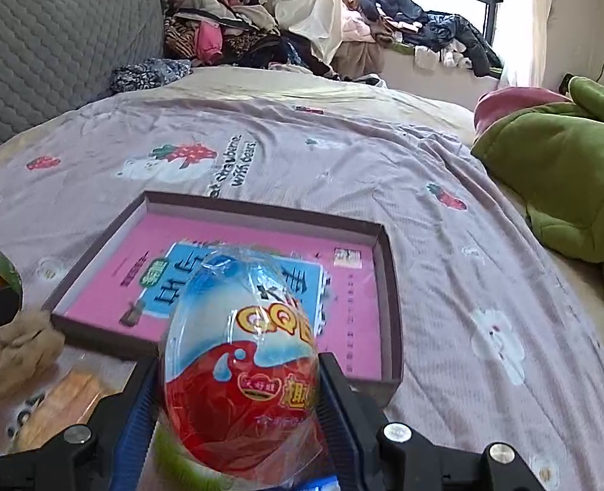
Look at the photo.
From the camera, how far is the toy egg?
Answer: Approx. 88 millimeters
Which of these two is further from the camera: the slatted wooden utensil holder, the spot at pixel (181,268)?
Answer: Not in this picture
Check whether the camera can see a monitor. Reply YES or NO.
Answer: NO
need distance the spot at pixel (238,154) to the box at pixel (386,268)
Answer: Approx. 354 millimeters
